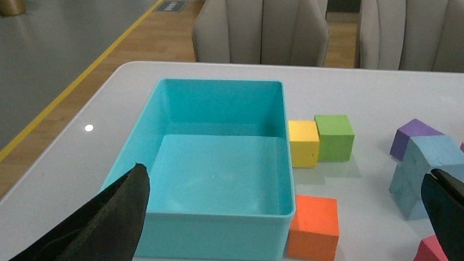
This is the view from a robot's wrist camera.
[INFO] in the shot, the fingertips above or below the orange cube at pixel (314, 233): above
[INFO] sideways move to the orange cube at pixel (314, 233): right: 6.7 cm
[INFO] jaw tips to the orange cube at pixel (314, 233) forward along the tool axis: 20.4 cm
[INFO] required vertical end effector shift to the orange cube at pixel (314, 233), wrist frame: down: 27.0 cm
